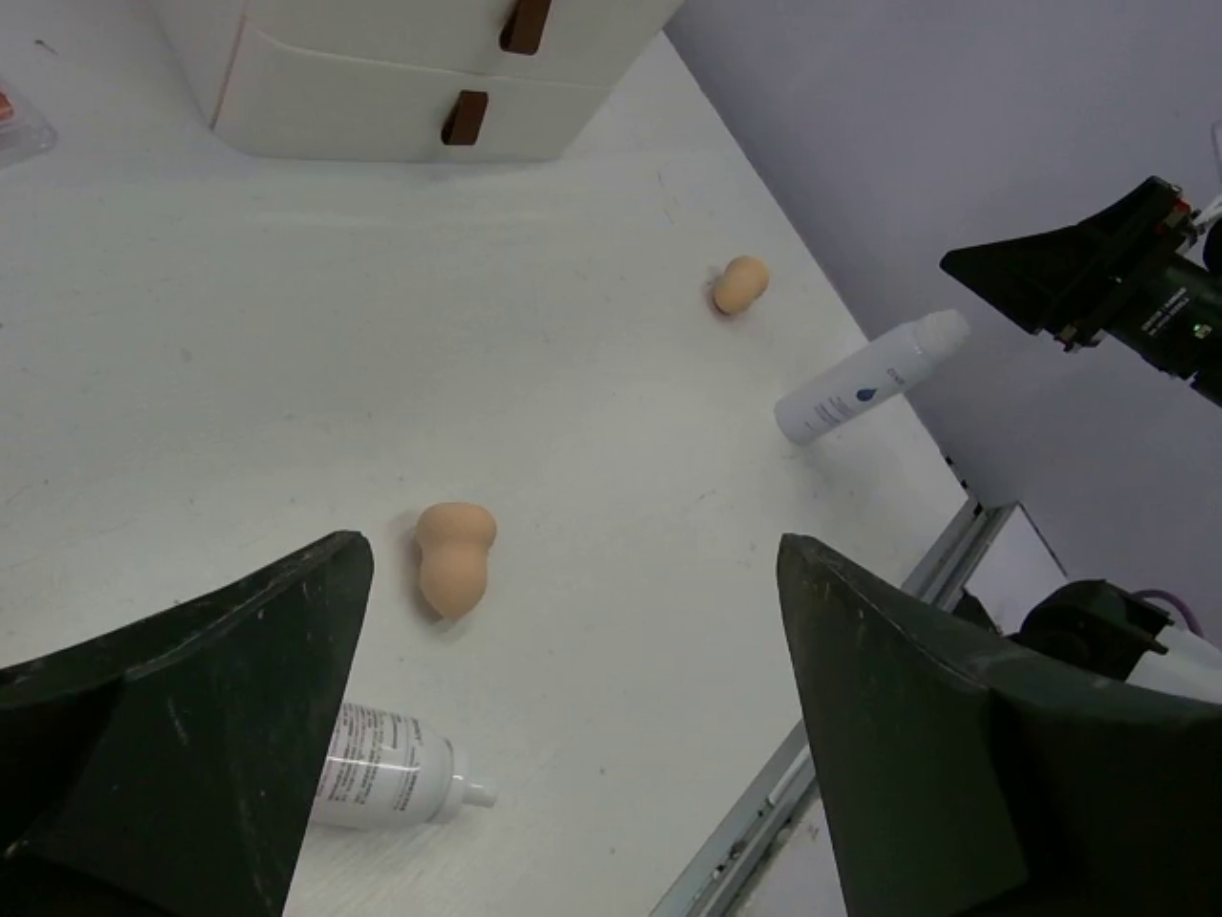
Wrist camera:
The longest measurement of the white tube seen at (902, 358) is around 0.16m.
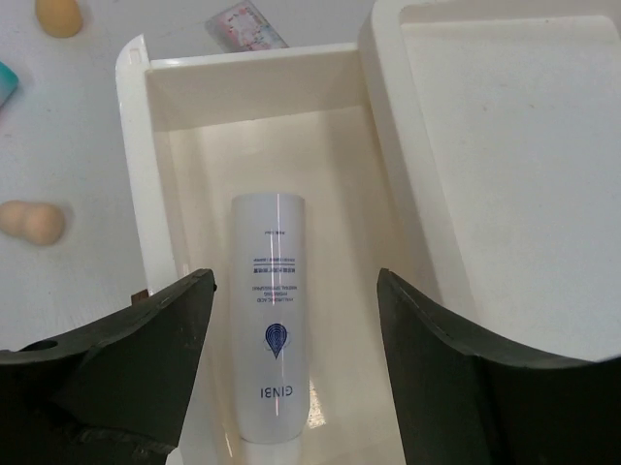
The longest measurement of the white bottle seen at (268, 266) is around 0.13m.
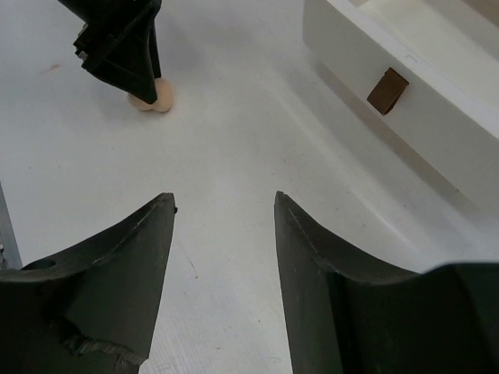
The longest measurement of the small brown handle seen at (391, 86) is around 0.03m.
